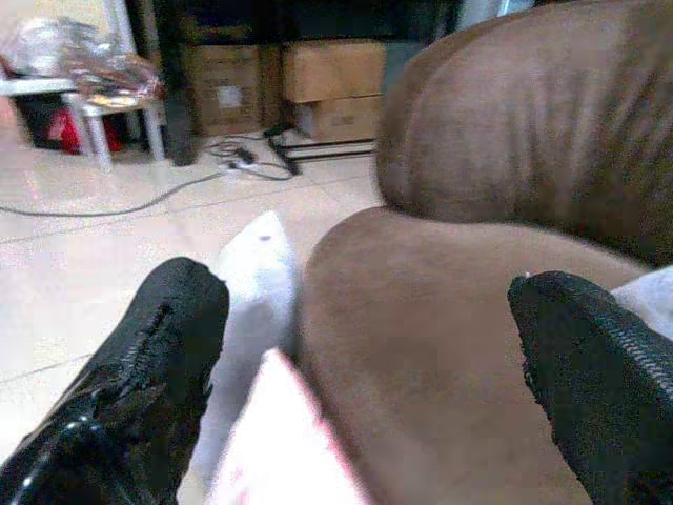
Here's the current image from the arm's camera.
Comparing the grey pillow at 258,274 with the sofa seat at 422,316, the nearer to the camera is the sofa seat.
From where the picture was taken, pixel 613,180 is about 0.634 m away.
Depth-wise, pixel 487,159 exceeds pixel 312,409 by 0.209 m.
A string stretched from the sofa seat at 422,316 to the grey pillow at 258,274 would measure 0.213 m.
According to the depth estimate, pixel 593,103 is 0.631 m from the camera.
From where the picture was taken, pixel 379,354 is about 0.432 m away.
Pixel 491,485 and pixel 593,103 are 0.565 m apart.
